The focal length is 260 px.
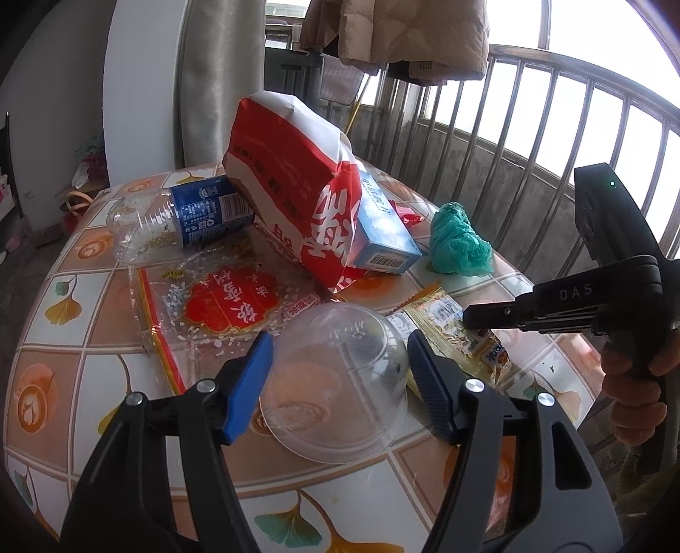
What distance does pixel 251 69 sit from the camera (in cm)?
64.8

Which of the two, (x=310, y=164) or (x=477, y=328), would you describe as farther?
(x=477, y=328)

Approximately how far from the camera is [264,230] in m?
0.250

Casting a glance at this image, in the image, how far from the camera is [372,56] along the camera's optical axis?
0.670 meters

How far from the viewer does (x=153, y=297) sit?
0.165 meters

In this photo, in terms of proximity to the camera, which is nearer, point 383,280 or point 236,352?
point 236,352

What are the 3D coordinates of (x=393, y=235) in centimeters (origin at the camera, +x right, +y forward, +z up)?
(4.5, 22.3, 3.1)

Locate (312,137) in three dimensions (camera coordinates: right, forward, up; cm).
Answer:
(-1.7, 13.9, 7.8)

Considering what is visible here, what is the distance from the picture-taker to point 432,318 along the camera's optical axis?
0.186 meters

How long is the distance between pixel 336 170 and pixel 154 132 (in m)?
0.905

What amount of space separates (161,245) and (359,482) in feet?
0.870

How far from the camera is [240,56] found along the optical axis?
60.3cm

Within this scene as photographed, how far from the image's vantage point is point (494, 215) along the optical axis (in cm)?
94.0

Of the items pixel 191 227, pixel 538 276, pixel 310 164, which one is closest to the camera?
pixel 310 164

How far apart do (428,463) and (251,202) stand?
0.712 ft

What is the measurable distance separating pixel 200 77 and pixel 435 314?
0.899 metres

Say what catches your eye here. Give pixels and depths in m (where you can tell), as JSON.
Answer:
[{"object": "clear plastic cup", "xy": [335, 382]}, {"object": "red snack bag", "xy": [293, 186], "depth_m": 0.158}, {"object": "tiled table", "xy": [64, 255]}, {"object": "blue tablet box", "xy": [383, 230], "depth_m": 0.217}]

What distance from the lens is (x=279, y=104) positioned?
0.145 meters
